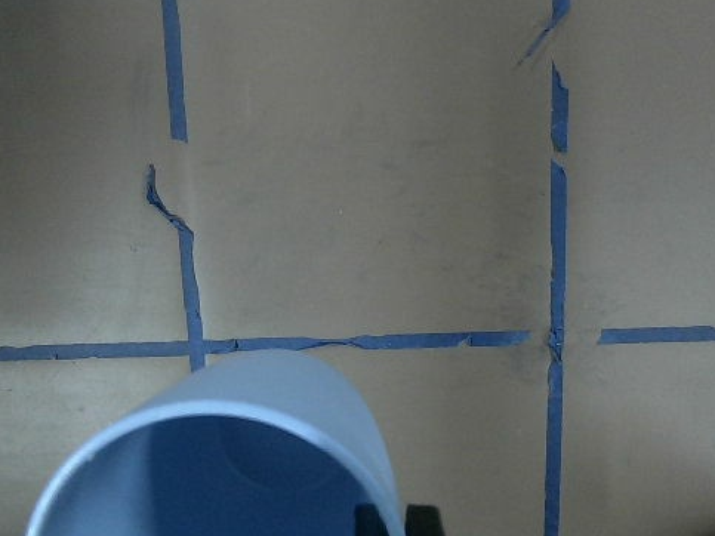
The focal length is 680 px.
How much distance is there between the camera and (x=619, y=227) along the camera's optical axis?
434 millimetres

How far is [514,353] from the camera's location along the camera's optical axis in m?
0.45

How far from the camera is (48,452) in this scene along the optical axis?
1.504 ft

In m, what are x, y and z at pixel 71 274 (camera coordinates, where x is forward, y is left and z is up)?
(0.442, 0.185, -0.004)

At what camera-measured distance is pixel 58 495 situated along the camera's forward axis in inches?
5.63

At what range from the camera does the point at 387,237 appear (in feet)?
1.43

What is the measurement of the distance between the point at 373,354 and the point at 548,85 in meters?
0.20

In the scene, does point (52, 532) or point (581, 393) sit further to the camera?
point (581, 393)

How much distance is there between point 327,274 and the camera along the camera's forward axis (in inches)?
17.31

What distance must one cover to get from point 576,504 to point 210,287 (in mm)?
285

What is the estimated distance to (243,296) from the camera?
442 millimetres

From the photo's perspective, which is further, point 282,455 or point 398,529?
point 282,455

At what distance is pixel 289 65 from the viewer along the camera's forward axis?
0.42 metres

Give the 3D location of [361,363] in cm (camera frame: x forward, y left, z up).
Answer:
(44.7, -0.3, -6.3)

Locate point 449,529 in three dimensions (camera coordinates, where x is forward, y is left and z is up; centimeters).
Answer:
(46.2, -6.3, -17.9)

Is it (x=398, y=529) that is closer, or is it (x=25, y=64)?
(x=398, y=529)

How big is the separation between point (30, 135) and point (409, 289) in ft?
0.84

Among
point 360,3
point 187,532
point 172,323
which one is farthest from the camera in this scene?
point 172,323

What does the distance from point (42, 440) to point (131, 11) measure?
0.937 ft

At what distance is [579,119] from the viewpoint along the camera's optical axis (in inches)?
16.73

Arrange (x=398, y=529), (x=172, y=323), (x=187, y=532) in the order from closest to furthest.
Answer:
(x=398, y=529) < (x=187, y=532) < (x=172, y=323)

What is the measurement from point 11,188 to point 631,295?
40.1cm

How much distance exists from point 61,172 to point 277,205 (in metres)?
0.14
